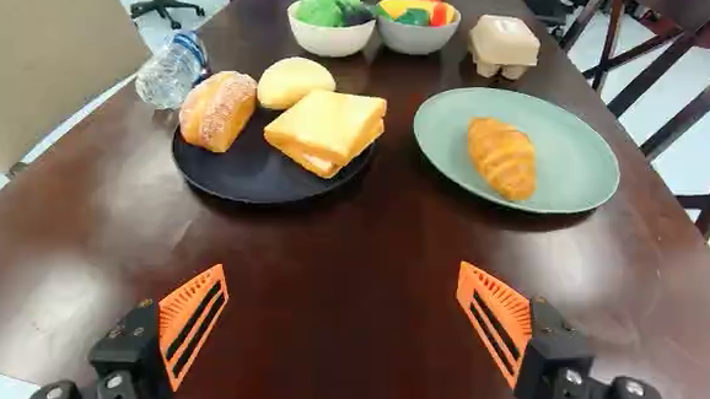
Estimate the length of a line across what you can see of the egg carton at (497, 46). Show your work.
True size ≈ 11.7 cm
Endpoints: (469, 44), (538, 51)
Size in the image = √((538 - 469)² + (51 - 44)²) = 69 px
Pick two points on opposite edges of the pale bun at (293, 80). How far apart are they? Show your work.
True size ≈ 10.2 cm
Endpoints: (257, 95), (324, 69)
Size in the image = √((324 - 257)² + (95 - 69)²) = 72 px
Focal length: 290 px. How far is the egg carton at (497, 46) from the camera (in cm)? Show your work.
Depth = focal length · true size / size in the image = 290 · 11.7 / 69 = 49.2 cm
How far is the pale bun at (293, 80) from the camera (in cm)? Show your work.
Depth = focal length · true size / size in the image = 290 · 10.2 / 72 = 41.1 cm
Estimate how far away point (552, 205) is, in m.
0.319
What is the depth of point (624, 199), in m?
0.340
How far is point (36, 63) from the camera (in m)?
0.536
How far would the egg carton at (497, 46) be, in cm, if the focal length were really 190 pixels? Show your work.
Depth = focal length · true size / size in the image = 190 · 11.7 / 69 = 32.2 cm
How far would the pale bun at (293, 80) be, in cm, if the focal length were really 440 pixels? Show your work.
Depth = focal length · true size / size in the image = 440 · 10.2 / 72 = 62.3 cm
